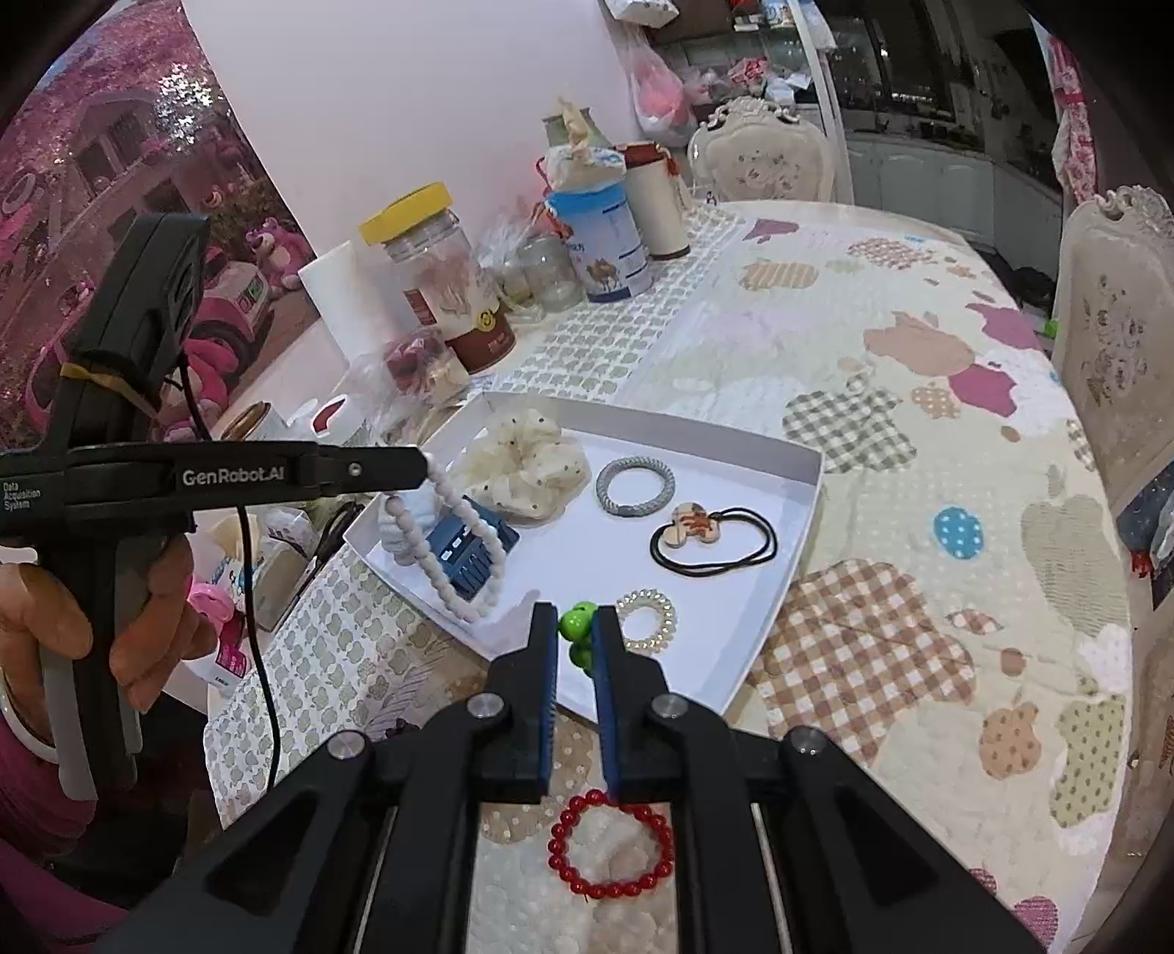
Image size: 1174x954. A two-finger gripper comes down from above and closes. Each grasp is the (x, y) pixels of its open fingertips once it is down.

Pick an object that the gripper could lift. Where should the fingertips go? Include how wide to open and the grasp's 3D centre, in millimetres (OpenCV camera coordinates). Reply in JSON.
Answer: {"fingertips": [[586, 506], [685, 471]], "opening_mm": 79, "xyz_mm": [52, -10, 333]}

